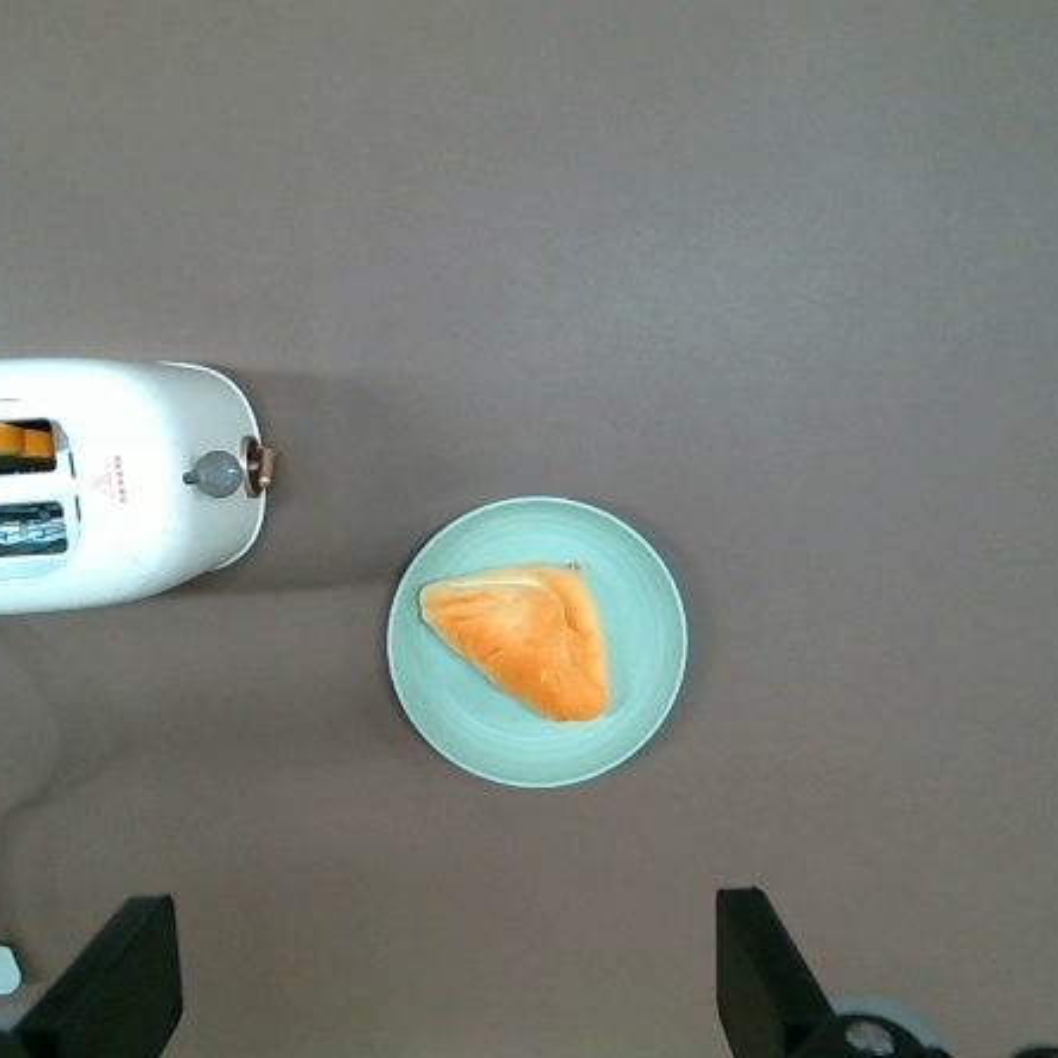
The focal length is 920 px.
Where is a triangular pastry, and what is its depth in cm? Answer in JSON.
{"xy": [525, 636], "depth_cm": 58.3}
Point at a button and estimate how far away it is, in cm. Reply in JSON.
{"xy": [219, 473], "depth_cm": 47.0}
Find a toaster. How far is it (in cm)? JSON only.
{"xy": [5, 482], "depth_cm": 46.0}
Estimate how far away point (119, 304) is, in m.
0.597
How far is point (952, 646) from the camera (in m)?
0.632
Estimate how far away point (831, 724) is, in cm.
64.1
